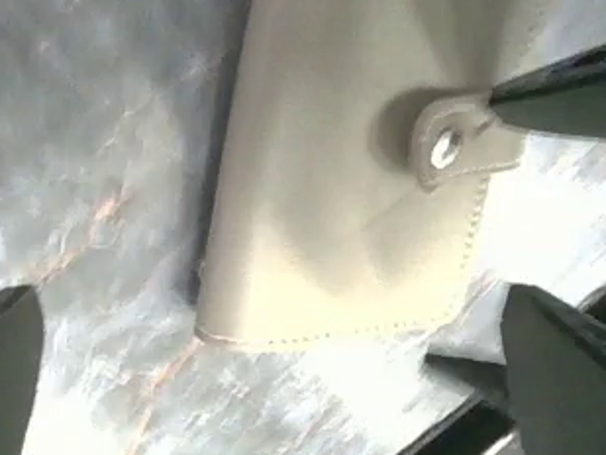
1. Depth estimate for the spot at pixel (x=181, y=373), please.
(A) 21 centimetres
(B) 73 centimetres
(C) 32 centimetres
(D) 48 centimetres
A
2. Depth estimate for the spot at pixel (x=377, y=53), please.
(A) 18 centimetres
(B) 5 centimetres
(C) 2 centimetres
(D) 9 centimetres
A
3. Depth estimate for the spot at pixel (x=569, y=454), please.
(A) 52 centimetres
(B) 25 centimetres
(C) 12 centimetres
C
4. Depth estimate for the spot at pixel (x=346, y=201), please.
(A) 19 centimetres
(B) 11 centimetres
A
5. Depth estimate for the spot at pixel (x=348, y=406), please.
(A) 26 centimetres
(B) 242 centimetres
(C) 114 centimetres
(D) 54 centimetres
A
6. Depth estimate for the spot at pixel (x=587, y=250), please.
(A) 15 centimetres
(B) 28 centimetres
B
